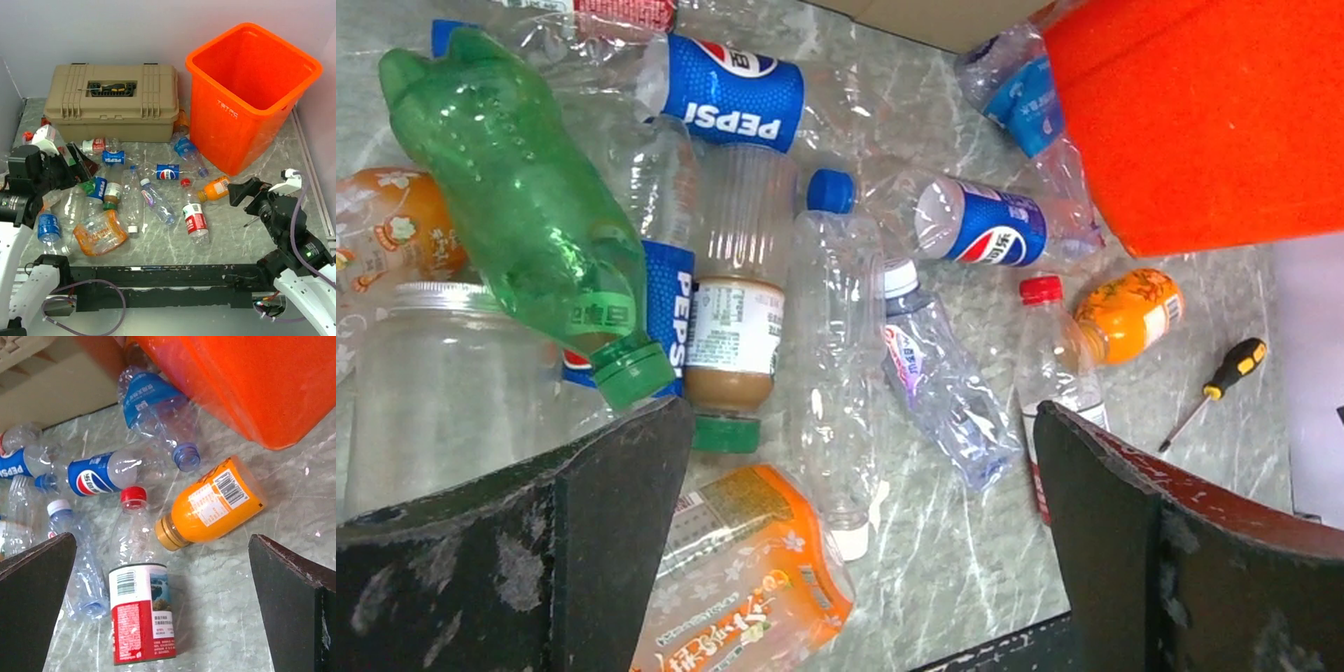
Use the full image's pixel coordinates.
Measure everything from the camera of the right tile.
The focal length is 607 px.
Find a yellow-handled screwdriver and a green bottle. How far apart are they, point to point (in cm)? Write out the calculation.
Yellow-handled screwdriver: at (1217, 389), depth ≈ 63.2 cm
Green bottle: at (516, 197), depth ≈ 22.6 cm
Offset across the image ≈ 50.0 cm
Depth offset = 63.2 − 22.6 = 40.6 cm
Straight-line distance = √(offset across the image² + depth offset²) = √(50.0² + 40.6²) = 64.4 cm
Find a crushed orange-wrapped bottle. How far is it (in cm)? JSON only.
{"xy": [741, 576], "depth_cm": 29.6}
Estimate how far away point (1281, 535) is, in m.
0.069
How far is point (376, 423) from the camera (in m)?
0.237
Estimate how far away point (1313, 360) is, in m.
0.765
